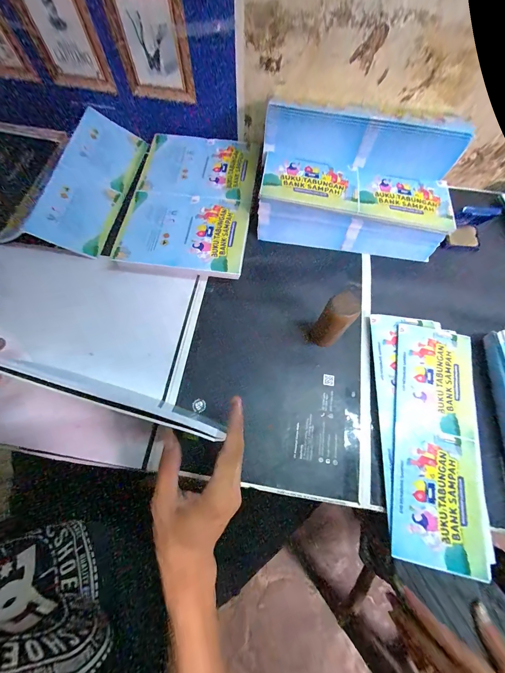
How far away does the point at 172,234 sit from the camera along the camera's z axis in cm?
43.6

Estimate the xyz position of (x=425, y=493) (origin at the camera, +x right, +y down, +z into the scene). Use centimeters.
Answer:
(22.0, 20.1, 32.4)

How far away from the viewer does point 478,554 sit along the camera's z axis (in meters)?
0.302

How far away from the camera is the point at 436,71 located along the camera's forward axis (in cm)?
41.4

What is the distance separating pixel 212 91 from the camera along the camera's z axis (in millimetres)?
549

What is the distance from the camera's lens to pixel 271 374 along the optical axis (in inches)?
15.94

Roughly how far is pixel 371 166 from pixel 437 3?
0.200 m

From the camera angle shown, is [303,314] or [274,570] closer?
[303,314]

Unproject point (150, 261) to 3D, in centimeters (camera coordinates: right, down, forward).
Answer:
(-16.7, -12.2, 41.6)

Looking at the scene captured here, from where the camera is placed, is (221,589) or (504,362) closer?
(504,362)

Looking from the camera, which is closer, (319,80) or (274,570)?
(319,80)

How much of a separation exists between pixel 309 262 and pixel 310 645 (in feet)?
4.123

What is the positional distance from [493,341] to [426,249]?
0.182 m

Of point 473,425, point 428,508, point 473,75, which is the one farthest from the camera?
point 473,75

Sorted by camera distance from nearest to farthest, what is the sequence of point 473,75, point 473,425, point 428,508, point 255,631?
point 428,508
point 473,425
point 473,75
point 255,631

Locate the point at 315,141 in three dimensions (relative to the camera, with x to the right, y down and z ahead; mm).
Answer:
(101, -313, 409)

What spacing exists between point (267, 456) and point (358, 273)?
344mm

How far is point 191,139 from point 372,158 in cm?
35.9

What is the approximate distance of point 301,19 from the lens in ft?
1.301

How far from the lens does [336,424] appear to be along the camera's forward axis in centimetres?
36.6

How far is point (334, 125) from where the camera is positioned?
1.260 feet

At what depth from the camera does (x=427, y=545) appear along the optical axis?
30.3 cm

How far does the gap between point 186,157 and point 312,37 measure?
0.280 meters
